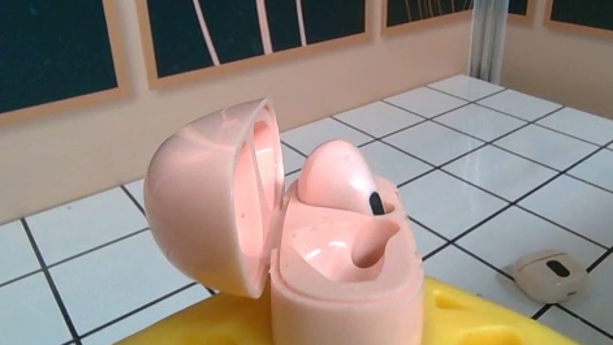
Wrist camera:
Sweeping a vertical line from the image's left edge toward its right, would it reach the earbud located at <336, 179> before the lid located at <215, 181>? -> no
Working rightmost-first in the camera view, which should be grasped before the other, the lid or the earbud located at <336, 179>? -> the earbud
